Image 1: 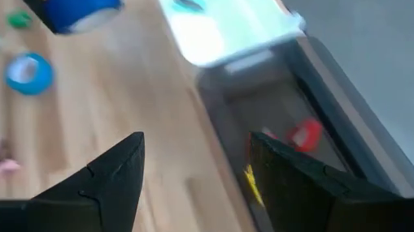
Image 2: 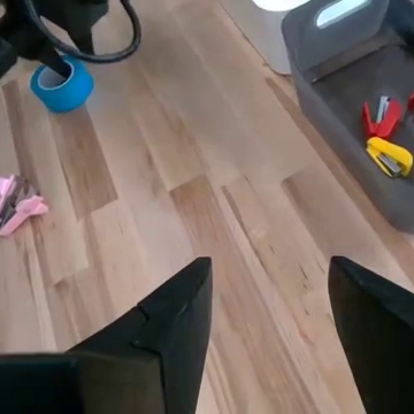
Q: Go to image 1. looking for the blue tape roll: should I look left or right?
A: left
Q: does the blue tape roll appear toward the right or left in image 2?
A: left
